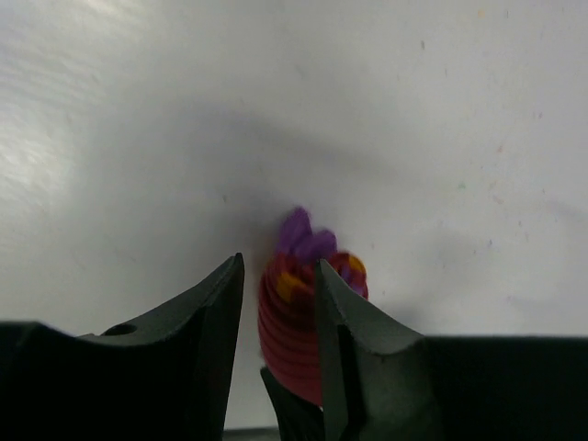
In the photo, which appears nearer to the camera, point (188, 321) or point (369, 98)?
point (188, 321)

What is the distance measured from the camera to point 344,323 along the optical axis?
0.266ft

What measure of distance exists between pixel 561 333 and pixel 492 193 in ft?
0.78

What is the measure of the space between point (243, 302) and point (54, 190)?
0.388 ft

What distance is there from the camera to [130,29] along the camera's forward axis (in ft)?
0.50

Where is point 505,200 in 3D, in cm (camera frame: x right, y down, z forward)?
(16.7, -1.7, 28.0)

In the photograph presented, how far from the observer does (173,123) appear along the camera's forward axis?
171 mm

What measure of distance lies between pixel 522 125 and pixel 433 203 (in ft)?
0.29

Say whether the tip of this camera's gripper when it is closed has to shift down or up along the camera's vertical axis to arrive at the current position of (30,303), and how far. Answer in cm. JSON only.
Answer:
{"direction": "down", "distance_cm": 2.2}

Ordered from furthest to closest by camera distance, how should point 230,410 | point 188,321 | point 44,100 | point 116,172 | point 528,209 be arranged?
point 528,209 → point 230,410 → point 116,172 → point 44,100 → point 188,321

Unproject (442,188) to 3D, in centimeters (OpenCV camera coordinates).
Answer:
(10.4, -2.4, 25.0)

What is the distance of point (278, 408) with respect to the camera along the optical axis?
8.97 inches

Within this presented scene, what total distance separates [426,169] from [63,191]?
21.0cm

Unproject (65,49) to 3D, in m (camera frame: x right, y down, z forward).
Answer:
(-0.093, -0.071, 0.146)

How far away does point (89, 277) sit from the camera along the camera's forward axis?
183 millimetres

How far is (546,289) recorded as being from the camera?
1.142 feet

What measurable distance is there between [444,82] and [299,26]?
0.10 m

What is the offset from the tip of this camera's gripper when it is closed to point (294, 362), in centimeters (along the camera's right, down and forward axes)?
(0.7, 5.4, 3.6)

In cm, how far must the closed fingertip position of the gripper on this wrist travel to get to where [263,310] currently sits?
4.8

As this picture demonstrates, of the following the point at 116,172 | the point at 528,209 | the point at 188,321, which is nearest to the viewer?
the point at 188,321

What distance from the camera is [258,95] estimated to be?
181 millimetres

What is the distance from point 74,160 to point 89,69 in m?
0.04

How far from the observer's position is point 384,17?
191 millimetres

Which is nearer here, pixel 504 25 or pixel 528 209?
pixel 504 25

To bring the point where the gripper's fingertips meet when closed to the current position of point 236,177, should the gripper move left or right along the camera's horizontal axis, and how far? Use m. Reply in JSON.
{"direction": "left", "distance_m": 0.024}

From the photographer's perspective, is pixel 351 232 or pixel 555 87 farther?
pixel 555 87

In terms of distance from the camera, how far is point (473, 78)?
0.744 feet
